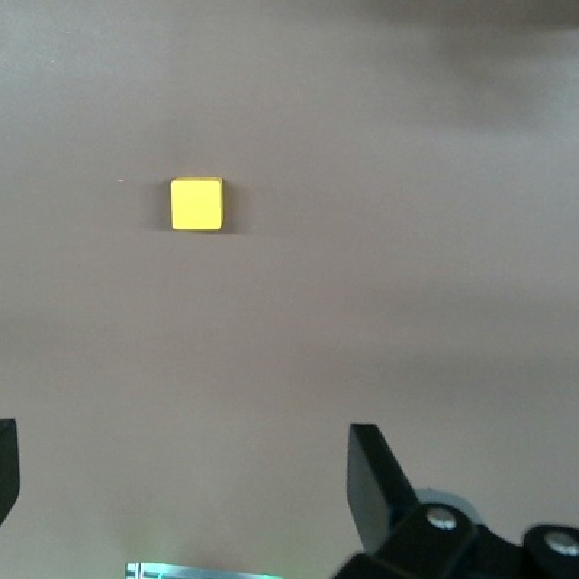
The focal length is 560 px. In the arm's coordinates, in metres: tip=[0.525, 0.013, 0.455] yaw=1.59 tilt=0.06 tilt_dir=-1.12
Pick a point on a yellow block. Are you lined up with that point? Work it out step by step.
Yellow block: at (195, 195)
Spot straight below the gripper: (235, 228)
Offset right in the image ≈ -0.037 m
Offset up in the image ≈ 0.040 m
Image right, in the arm's axes = (cos(yaw), sin(yaw)) = (cos(1.59), sin(1.59)) = (-0.019, 1.000)
Image up, in the arm's axes = (-sin(yaw), cos(yaw)) = (-1.000, -0.019)
Move = offset right × image right + offset up × image up = -0.037 × (-0.019, 1.000) + 0.040 × (-1.000, -0.019) = (-0.039, -0.038) m
New position = tip + move = (0.525, 0.013) + (-0.039, -0.038) = (0.486, -0.025) m
Distance to move = √((-0.039)² + (-0.038)²) = 0.054 m
Lined up (within 0.02 m)? 0.054 ≥ 0.02, so no
